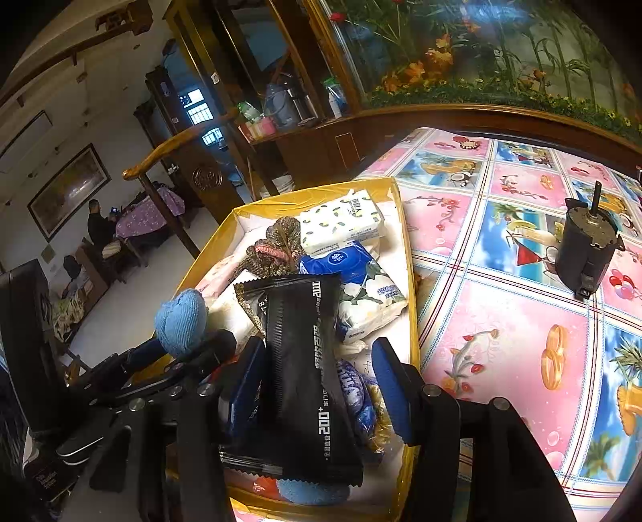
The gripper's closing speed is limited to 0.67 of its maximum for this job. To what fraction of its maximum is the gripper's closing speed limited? The closing speed is limited to 0.67 of its maximum.
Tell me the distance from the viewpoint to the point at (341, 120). 122.6cm
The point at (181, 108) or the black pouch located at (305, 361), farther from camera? the point at (181, 108)
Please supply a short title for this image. Gripper Over a Box of Assorted Packets
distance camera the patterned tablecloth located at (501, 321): 14.8cm
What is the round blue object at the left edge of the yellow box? It is a ball of blue yarn.
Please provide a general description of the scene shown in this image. A yellow box filled with assorted packets and balls of yarn rests on a table with a colourful, patterned covering, and black gripper jaws reach in from the bottom of the view. A small black cylindrical object stands on the table to the right. In the background, a person is seated near a table covered with a purple cloth in a room with wooden furnishings.
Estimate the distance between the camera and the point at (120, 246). 257.9cm
